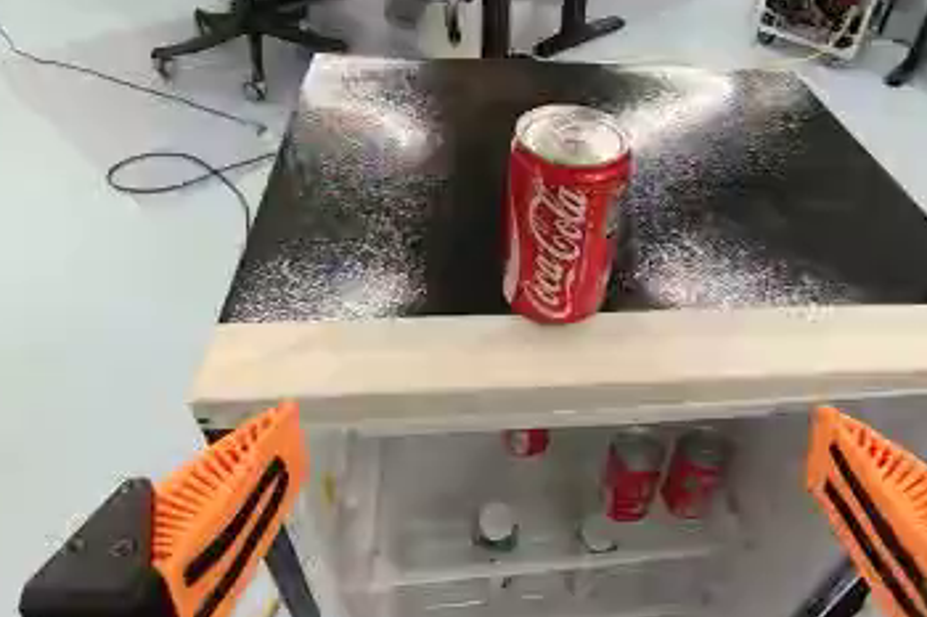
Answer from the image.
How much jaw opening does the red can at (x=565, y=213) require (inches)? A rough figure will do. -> 2 in.
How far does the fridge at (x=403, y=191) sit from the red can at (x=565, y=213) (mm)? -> 171 mm.
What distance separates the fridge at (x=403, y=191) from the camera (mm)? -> 426 mm.
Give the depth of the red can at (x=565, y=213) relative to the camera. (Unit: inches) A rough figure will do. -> 12 in.
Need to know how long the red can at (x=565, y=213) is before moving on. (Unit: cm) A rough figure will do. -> 11 cm.
